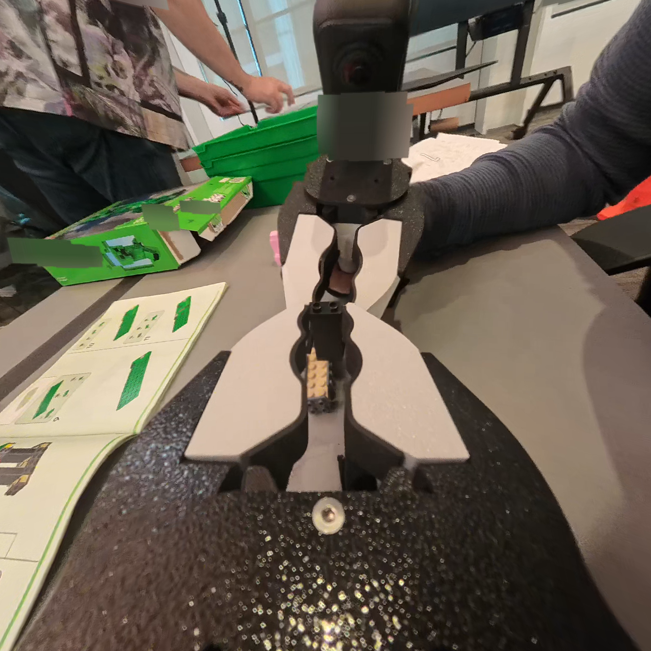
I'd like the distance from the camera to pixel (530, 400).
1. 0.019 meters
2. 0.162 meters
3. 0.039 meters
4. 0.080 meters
2
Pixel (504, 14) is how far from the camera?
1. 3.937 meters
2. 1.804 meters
2
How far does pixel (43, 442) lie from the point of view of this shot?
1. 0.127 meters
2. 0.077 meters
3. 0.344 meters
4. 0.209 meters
4
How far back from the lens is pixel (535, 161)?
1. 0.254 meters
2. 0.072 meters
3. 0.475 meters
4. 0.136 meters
1
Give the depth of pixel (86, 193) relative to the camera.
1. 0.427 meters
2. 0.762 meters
2
